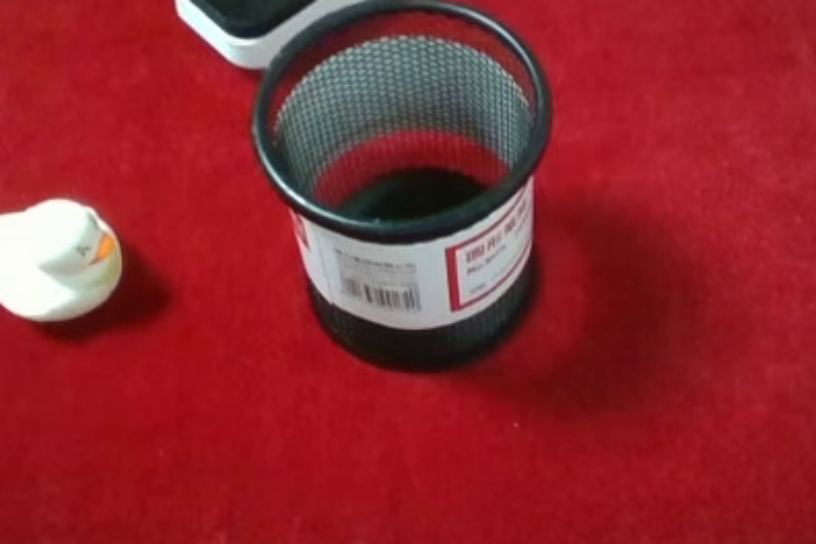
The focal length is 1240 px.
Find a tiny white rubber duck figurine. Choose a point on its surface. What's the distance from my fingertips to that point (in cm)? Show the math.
Where the fingertips would meet: at (410, 470), depth ≈ 12.0 cm
Tiny white rubber duck figurine: at (46, 260), depth ≈ 42.4 cm
Ahead = object depth − fingertip depth = 42.4 − 12.0 = 30.4 cm
Right of the fingertips ≈ -11.2 cm
Down from the fingertips ≈ 0.6 cm
Total distance = √(ahead² + right² + down²) = √(30.4² + (-11.2)² + 0.6²) = 32.4 cm
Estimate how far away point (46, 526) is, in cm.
40.6
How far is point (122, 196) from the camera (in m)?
0.480
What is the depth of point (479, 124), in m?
0.427
